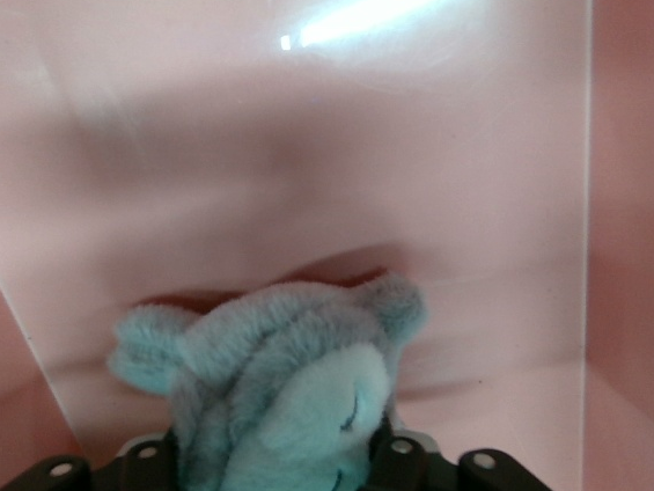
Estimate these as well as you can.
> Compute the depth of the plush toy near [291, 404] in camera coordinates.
The depth is 11.6cm.
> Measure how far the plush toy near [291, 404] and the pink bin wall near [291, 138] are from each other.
Looks like 8.1cm.
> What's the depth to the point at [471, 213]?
It's roughly 15.3cm from the lens.
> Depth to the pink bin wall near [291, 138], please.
The pink bin wall near [291, 138] sits about 14.5cm away.
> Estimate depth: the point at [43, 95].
That's 14.1cm.
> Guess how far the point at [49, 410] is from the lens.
That's 18.5cm.
